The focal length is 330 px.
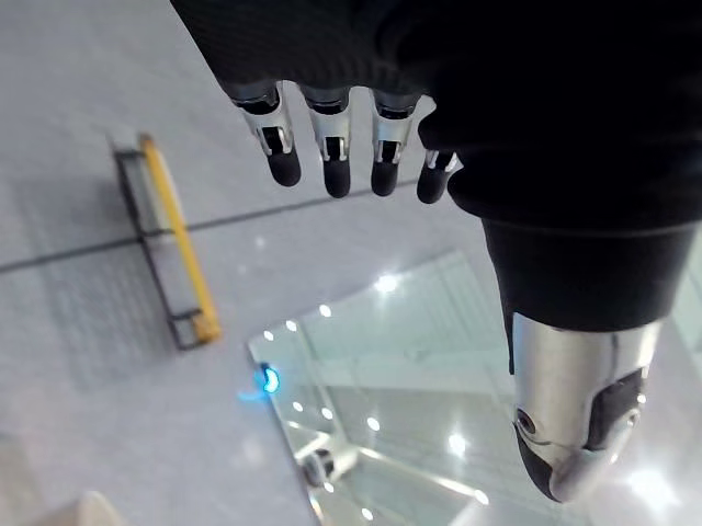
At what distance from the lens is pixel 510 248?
0.202ft

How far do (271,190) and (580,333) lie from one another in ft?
2.234

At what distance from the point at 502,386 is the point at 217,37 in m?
0.960

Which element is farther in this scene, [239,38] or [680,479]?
[680,479]

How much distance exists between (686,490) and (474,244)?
1063mm

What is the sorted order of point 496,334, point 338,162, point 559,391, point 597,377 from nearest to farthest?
point 597,377 → point 559,391 → point 338,162 → point 496,334

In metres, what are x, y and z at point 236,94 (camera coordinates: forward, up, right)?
(0.088, 0.048, -0.033)

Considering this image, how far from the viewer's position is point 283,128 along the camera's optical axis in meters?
0.120

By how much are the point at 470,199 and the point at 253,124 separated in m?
0.089

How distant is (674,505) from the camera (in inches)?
38.51

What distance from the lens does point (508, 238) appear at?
0.199 feet

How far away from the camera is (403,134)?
166mm

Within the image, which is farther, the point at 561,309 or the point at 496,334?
the point at 496,334

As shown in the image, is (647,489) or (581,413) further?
(647,489)

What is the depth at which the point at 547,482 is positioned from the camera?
122 millimetres

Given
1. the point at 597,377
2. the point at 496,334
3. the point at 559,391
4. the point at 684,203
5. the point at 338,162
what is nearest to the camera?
the point at 684,203

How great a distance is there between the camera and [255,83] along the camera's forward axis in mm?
80

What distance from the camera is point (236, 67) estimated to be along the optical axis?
74mm

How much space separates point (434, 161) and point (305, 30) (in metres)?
0.119

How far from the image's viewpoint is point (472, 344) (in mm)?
855

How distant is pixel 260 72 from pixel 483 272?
0.945 m

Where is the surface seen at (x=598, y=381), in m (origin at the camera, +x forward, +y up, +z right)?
(0.065, -0.022, 0.047)

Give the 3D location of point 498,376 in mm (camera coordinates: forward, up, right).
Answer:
(866, -272, 363)
